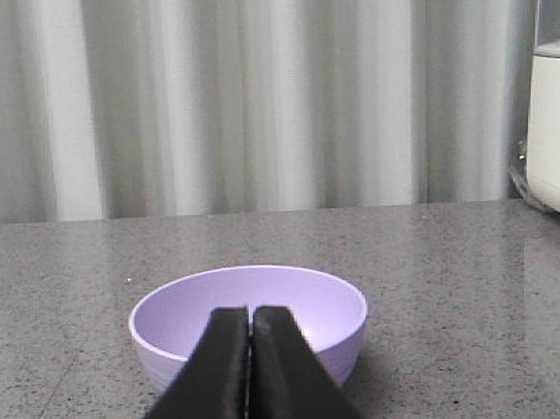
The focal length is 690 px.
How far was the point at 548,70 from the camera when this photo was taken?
670 mm

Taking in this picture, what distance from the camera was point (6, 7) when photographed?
2.562 ft

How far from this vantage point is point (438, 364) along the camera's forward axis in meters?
0.44

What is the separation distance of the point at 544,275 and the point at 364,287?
0.14 m

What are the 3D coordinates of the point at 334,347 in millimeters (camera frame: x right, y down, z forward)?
(27, 68, 346)

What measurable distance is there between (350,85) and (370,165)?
0.10 m

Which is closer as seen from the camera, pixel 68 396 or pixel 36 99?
pixel 68 396

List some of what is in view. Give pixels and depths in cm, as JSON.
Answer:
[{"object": "bowl", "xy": [288, 290], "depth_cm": 44.8}]

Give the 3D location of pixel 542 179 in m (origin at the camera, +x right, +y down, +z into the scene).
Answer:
(0.262, -0.030, 0.703)

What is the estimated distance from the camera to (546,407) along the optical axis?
1.281 ft

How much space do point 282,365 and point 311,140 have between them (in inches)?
27.88

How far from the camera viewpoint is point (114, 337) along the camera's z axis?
49.9cm

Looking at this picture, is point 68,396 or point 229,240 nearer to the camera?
point 68,396

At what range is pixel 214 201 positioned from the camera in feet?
2.70

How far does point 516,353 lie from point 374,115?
15.92 inches

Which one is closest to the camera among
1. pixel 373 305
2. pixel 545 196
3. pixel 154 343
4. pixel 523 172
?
pixel 154 343

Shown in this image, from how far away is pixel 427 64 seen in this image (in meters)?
0.80

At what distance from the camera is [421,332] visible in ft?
1.58
